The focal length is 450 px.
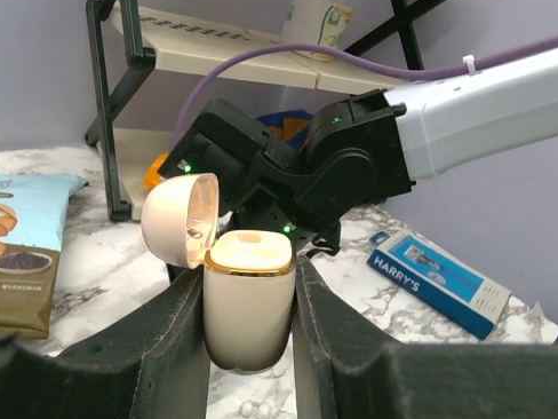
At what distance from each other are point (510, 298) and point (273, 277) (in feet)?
2.429

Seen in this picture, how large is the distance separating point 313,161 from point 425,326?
390mm

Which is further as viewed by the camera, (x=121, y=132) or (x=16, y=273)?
(x=121, y=132)

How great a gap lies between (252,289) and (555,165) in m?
0.757

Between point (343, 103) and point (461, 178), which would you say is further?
point (461, 178)

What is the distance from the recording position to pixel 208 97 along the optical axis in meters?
0.856

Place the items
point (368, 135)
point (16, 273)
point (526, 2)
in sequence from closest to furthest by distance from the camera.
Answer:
point (368, 135), point (16, 273), point (526, 2)

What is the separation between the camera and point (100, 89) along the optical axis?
60.2cm

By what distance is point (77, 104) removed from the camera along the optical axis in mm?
704

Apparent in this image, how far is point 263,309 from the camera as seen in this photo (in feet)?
0.318

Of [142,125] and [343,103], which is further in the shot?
[142,125]

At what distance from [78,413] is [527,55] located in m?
0.331

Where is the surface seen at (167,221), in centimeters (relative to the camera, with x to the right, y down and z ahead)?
(-2.8, 0.3, 11.2)

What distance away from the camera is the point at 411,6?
30.54 inches

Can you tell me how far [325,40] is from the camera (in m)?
0.735

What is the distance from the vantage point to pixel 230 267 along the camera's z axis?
0.102 metres

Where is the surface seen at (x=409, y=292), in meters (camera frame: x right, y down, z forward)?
(0.190, 0.121, 0.654)

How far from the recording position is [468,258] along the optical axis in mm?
824

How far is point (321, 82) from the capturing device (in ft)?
2.080

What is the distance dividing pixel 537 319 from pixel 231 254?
2.429ft

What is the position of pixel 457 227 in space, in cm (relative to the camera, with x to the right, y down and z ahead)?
(32.9, 3.3, 82.6)

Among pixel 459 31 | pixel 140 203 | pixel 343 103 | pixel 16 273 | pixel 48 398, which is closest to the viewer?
pixel 48 398

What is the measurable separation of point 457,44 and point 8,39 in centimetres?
70.9
